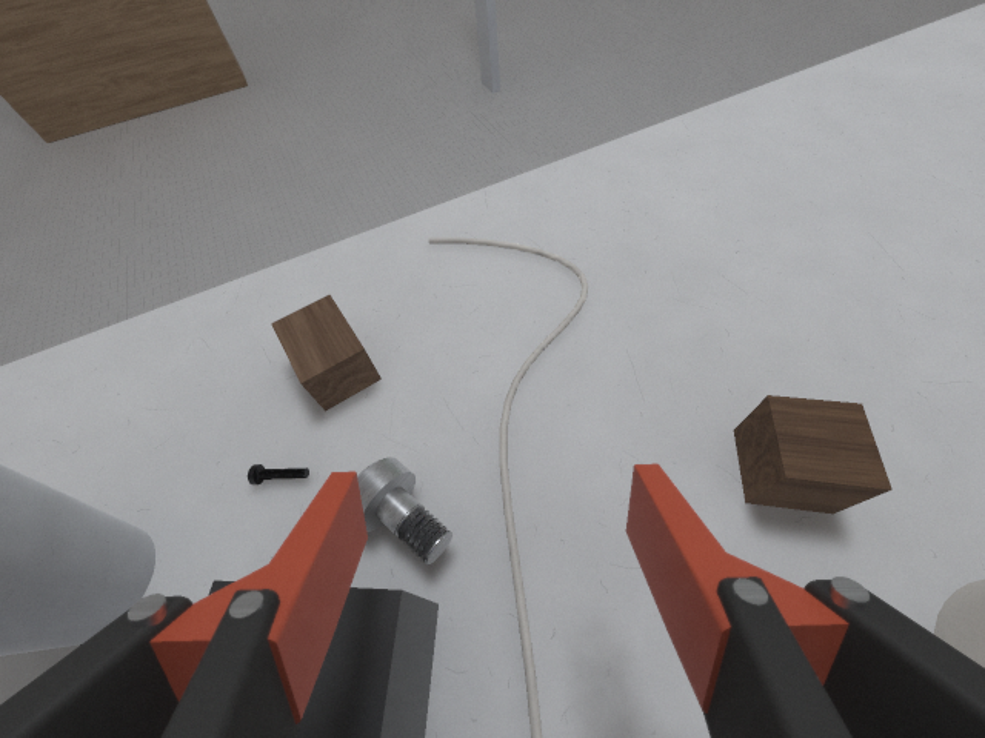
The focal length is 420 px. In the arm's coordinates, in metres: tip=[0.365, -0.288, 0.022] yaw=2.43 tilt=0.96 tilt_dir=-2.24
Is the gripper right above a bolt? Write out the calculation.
Bolt: at (400, 509)
Spot straight below the gripper: (510, 559)
Gap right in the picture ~ -0.043 m
Gap up in the picture ~ 0.016 m
Picture right, in the arm's axes = (cos(yaw), sin(yaw)) = (cos(2.43), sin(2.43)) = (-0.757, 0.653)
Picture up, in the arm's axes = (-sin(yaw), cos(yaw)) = (-0.653, -0.757)
Move = gap right * picture right + gap up * picture up = -0.043 * (-0.757, 0.653) + 0.016 * (-0.653, -0.757) = (0.022, -0.040) m
Goal = tip + move = (0.365, -0.288) + (0.022, -0.040) = (0.387, -0.328) m
Distance to move = sqrt(0.022**2 + (-0.040)**2) = 0.046 m
Lined up (within 0.02 m)? 0.046 >= 0.02, so no
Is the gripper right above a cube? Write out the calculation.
Cube: at (808, 455)
Spot straight below the gripper: (510, 559)
Gap right in the picture ~ 0.114 m
Gap up in the picture ~ 0.027 m
Picture right, in the arm's axes = (cos(yaw), sin(yaw)) = (cos(2.43), sin(2.43)) = (-0.757, 0.653)
Picture up, in the arm's axes = (-sin(yaw), cos(yaw)) = (-0.653, -0.757)
Move = gap right * picture right + gap up * picture up = 0.114 * (-0.757, 0.653) + 0.027 * (-0.653, -0.757) = (-0.104, 0.054) m
Goal = tip + move = (0.365, -0.288) + (-0.104, 0.054) = (0.261, -0.234) m
Distance to move = sqrt((-0.104)**2 + 0.054**2) = 0.117 m
Lined up (within 0.02 m)? 0.117 >= 0.02, so no
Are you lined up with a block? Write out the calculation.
Block: at (325, 352)
Spot straight below the gripper: (510, 559)
Gap right in the picture ~ -0.087 m
Gap up in the picture ~ 0.093 m
Picture right, in the arm's axes = (cos(yaw), sin(yaw)) = (cos(2.43), sin(2.43)) = (-0.757, 0.653)
Picture up, in the arm's axes = (-sin(yaw), cos(yaw)) = (-0.653, -0.757)
Move = gap right * picture right + gap up * picture up = -0.087 * (-0.757, 0.653) + 0.093 * (-0.653, -0.757) = (0.005, -0.127) m
Goal = tip + move = (0.365, -0.288) + (0.005, -0.127) = (0.370, -0.415) m
Distance to move = sqrt(0.005**2 + (-0.127)**2) = 0.127 m
Lined up (within 0.02 m)? 0.127 >= 0.02, so no
